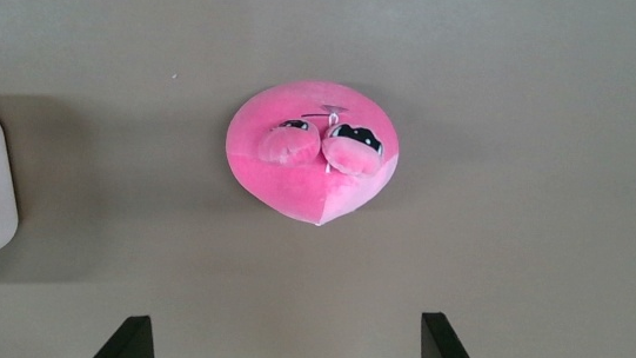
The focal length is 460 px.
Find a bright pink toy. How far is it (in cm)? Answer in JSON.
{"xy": [310, 146], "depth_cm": 38.5}
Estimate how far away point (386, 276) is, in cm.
61.9
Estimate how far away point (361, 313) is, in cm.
63.3
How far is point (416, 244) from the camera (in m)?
0.608
